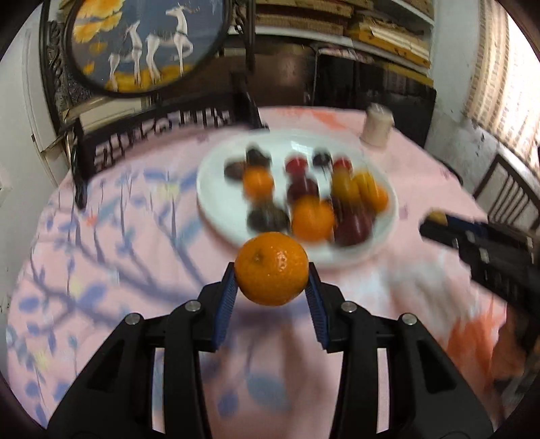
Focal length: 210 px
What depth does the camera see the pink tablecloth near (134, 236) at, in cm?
20.9 cm.
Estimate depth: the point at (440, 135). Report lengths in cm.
106.2 cm.
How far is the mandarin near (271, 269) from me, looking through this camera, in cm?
9.7 cm.
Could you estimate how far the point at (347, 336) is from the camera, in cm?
6.4 cm.
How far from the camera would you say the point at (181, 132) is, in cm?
36.6 cm.
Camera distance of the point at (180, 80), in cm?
29.0 cm.
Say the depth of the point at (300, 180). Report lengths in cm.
22.9 cm.
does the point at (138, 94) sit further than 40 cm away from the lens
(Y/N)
N.
